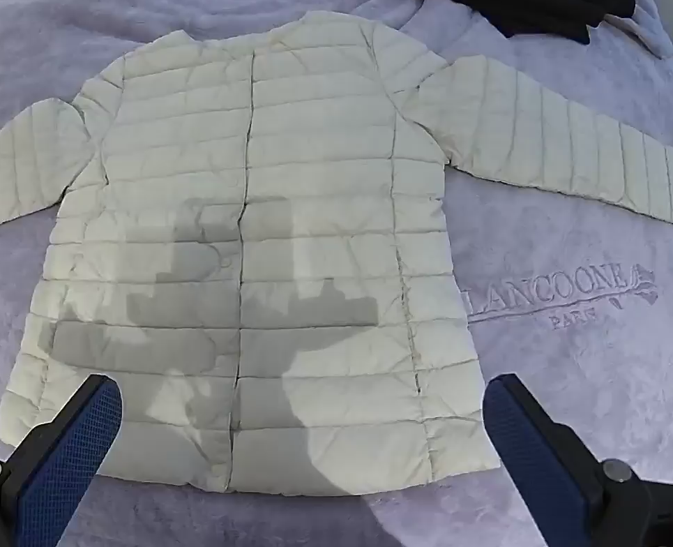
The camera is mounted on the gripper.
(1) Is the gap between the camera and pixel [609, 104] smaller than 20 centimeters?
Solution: no
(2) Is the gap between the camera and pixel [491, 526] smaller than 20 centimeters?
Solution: no
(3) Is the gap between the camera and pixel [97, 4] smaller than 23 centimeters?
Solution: no
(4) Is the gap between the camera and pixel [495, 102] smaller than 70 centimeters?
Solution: yes
